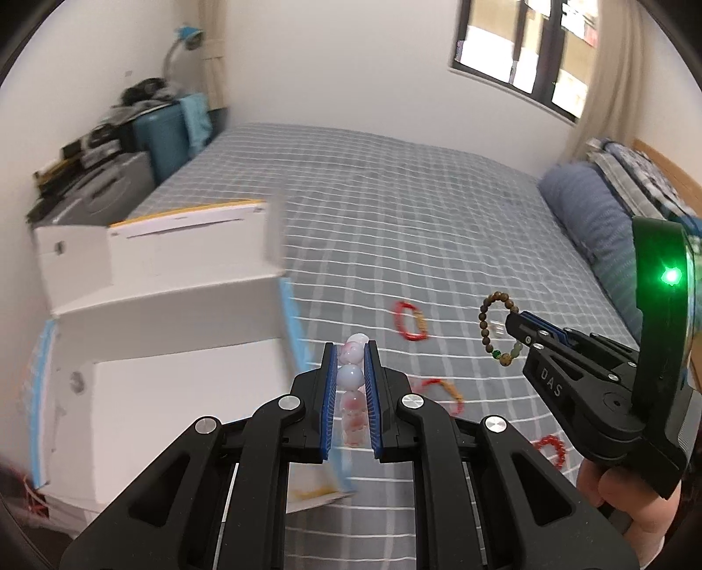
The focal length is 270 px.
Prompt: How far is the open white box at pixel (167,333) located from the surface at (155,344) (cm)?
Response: ~3.4 cm

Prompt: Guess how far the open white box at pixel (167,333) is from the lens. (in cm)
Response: ~28.6 cm

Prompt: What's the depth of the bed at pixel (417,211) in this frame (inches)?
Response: ~28.1 in

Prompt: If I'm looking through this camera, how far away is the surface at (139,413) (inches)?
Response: ~9.6 in

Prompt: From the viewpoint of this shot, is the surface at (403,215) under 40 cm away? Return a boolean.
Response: false

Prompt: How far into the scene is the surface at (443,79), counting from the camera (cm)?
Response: ~82.5 cm

